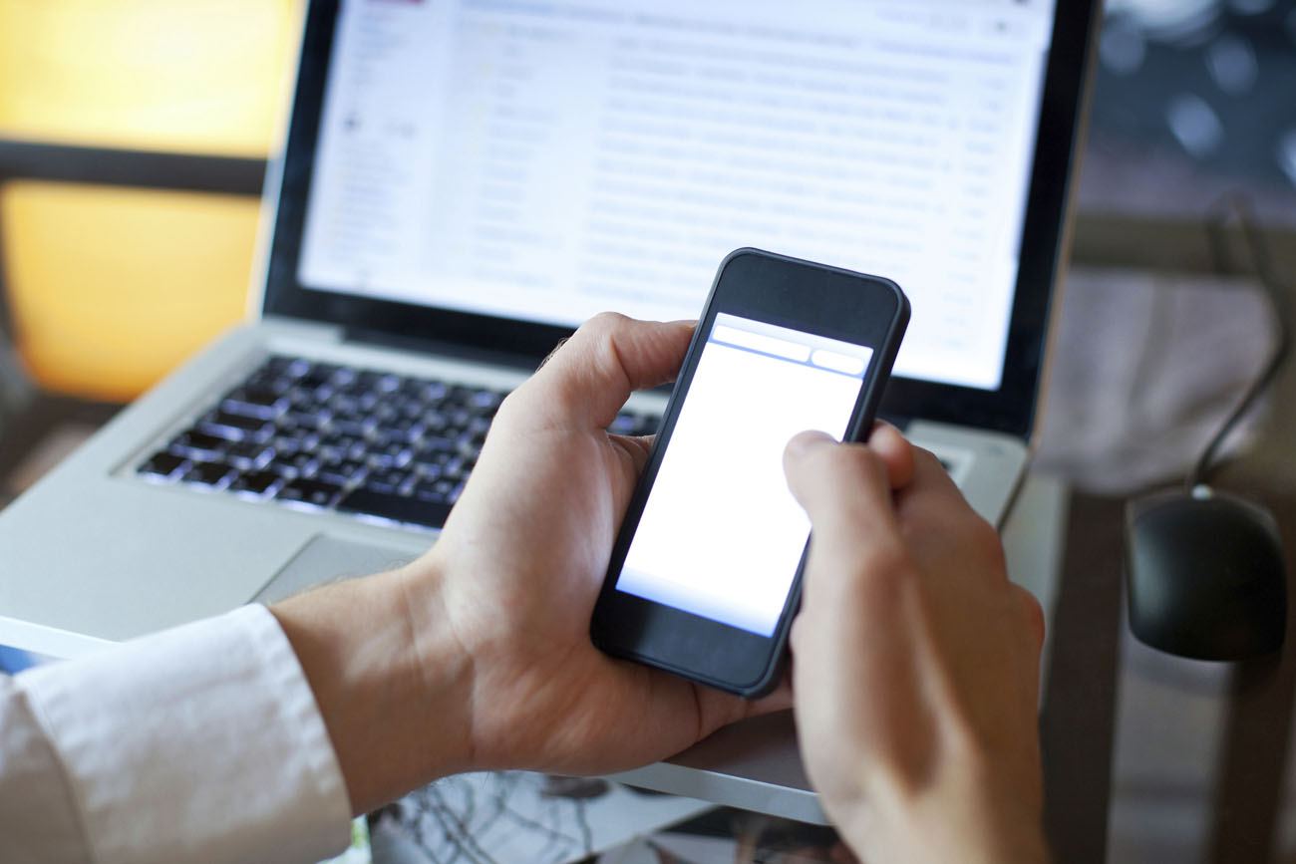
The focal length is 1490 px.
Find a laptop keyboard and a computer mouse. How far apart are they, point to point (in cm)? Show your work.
Laptop keyboard: pixel (342, 440), depth ≈ 54.4 cm
Computer mouse: pixel (1204, 575), depth ≈ 47.0 cm
Offset across the image ≈ 29.0 cm
Depth offset = 54.4 - 47.0 = 7.4 cm
Distance = √(offset across the image² + depth offset²) = √(29.0² + 7.4²) = 29.9 cm
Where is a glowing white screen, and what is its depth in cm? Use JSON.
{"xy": [739, 473], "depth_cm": 42.9}
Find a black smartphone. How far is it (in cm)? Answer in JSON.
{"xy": [734, 466], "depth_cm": 43.0}
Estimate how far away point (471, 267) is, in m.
0.594
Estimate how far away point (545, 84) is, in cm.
58.4
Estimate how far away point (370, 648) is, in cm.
41.9
